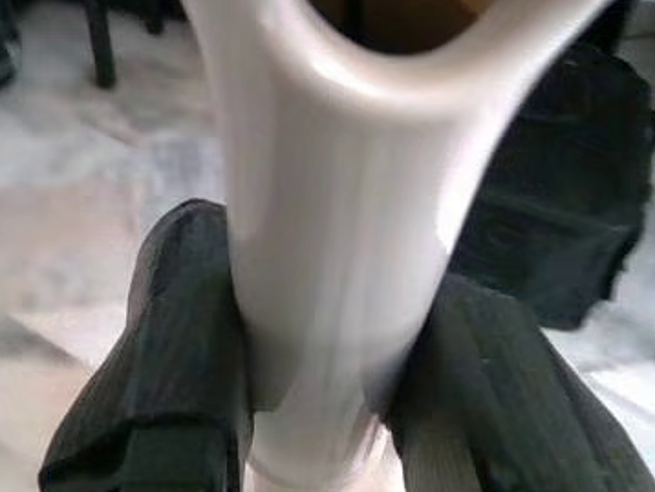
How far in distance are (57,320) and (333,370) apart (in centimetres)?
102.2

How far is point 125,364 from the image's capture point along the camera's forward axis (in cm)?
7.0

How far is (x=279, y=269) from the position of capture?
0.228 ft

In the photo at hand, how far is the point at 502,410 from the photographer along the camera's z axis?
0.065 m

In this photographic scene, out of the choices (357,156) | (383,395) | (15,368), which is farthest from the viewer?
(15,368)

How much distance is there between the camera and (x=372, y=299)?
71mm

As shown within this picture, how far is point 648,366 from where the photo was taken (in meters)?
1.061

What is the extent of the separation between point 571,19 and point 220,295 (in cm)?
4.2

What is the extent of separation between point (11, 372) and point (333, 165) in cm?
100.8

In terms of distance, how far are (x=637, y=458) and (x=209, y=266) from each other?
0.045m

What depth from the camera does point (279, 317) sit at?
0.074m

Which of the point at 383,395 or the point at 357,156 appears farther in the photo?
the point at 383,395

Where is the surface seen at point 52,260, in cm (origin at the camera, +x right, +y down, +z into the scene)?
(-41.9, 2.2, 110.4)

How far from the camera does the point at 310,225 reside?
0.064m

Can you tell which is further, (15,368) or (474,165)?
(15,368)

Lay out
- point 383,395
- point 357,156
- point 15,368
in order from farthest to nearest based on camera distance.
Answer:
point 15,368 → point 383,395 → point 357,156

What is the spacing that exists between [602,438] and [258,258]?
0.110 feet

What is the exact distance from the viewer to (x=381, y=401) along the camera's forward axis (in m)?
0.090

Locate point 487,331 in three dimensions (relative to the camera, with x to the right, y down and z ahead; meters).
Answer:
(0.015, 0.008, 0.074)

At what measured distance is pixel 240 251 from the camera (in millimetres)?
72

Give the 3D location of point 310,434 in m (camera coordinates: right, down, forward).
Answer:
(-0.002, 0.023, 0.092)
